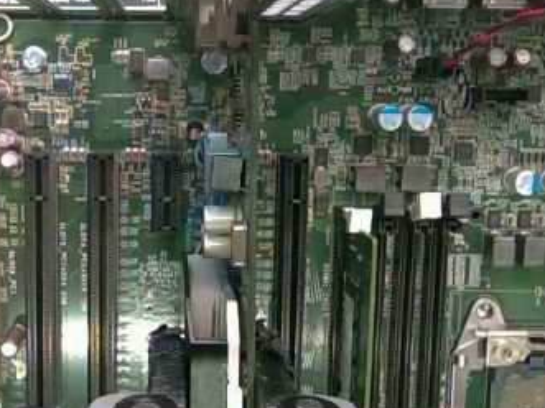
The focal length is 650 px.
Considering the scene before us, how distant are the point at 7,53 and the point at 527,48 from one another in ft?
0.548

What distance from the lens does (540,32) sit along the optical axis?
0.219 m

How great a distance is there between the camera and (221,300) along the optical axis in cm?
15.2

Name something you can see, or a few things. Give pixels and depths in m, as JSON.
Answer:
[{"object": "gpu", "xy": [213, 343], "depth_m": 0.145}]

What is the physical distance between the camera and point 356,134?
0.217 m

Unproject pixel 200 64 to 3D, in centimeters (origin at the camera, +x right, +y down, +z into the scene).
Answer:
(-2.3, -4.5, 20.6)

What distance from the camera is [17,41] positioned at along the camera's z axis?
0.644 ft

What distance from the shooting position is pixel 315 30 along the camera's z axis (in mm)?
210

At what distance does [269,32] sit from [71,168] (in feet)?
0.257

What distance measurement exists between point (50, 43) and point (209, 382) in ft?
0.395

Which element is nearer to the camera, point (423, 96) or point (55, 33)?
point (55, 33)

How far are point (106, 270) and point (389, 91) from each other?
110 millimetres

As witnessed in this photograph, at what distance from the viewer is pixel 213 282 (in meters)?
0.156

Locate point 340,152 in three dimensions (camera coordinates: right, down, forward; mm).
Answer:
(22, -17, 218)

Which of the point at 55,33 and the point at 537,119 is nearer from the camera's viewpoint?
the point at 55,33

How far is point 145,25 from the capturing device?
0.662ft

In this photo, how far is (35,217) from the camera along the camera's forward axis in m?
0.205
